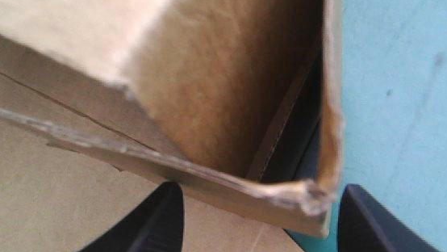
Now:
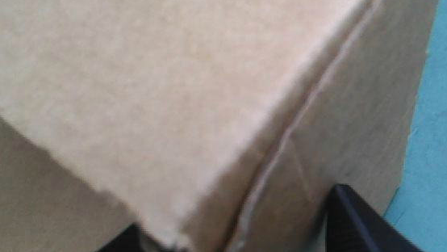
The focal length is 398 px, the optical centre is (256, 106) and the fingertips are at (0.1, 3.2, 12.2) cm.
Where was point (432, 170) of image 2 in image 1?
[360, 40]
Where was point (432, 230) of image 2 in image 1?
[366, 89]
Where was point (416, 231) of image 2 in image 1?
[353, 92]
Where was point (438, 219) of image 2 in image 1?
[369, 79]
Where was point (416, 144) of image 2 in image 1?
[345, 20]
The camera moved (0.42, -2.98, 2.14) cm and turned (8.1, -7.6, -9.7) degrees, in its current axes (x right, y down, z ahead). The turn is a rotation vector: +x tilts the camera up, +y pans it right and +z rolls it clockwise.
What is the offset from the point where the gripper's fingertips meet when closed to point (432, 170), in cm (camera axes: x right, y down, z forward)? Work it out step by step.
In image 1: (360, 40)
Lens distortion: small
With the camera's turn undone = (360, 40) rotated by (-8.1, 7.6, 9.7) degrees = (423, 119)
Shift in y = 119 - 170 = -51 px
Pixels from centre = 119 - 106 = 13 px
Depth = (focal length * move down - pixels from centre * move ahead) / shift = (398 * (-2.98) - 13 * 2.14) / (-51) = (-1186.04 - 27.82) / (-51) = -1213.86 / (-51) = 23.8 cm
Right of the camera = (x - centre x) * depth / focal length = (432 - 256) * 23.8 / 398 = 10.5 cm
Down from the camera = (y - centre y) * depth / focal length = (170 - 106) * 23.8 / 398 = 3.8 cm
Offset = (right, down, depth) - fingertips = (10.5, 3.8, 23.8) - (0.1, 3.2, 12.2) = (10.4, 0.6, 11.6) cm
Between the fingers? no
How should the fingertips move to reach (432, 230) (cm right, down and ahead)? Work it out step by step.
In image 1: (366, 89)
Lens distortion: small
With the camera's turn undone = (366, 89) rotated by (-8.1, 7.6, 9.7) degrees = (423, 170)
Shift in y = 170 - 230 = -60 px
Pixels from centre = 170 - 106 = 64 px
Depth = (focal length * move down - pixels from centre * move ahead) / shift = (398 * (-2.98) - 64 * 2.14) / (-60) = (-1186.04 - 136.96) / (-60) = -1323 / (-60) = 22.1 cm
Right of the camera = (x - centre x) * depth / focal length = (432 - 256) * 22.1 / 398 = 9.8 cm
Down from the camera = (y - centre y) * depth / focal length = (230 - 106) * 22.1 / 398 = 6.9 cm
Offset = (right, down, depth) - fingertips = (9.8, 6.9, 22.1) - (0.1, 3.2, 12.2) = (9.7, 3.7, 9.9) cm
Between the fingers? no
